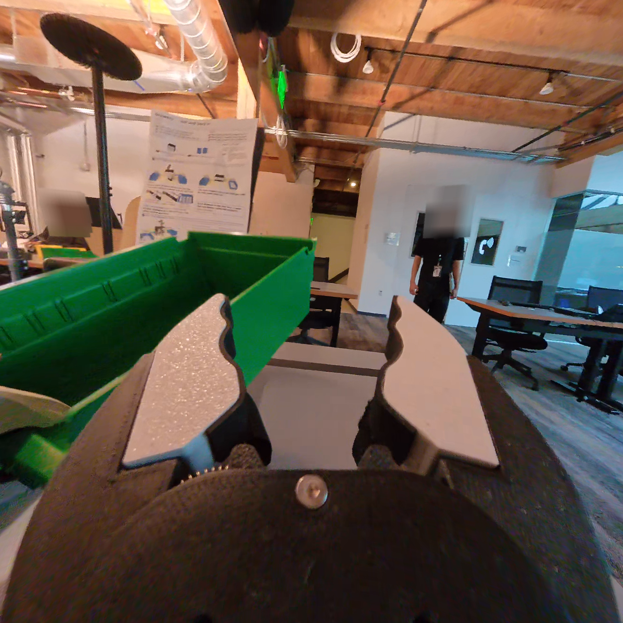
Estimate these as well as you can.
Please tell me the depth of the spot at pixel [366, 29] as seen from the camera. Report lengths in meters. 2.49
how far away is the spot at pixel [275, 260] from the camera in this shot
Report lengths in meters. 0.36
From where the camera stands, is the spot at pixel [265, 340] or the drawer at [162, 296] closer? spot at pixel [265, 340]
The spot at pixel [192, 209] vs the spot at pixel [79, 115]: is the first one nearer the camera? Yes
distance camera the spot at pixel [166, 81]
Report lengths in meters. 2.84
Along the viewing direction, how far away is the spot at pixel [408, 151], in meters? 4.38
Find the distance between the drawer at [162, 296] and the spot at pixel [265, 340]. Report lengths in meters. 0.20
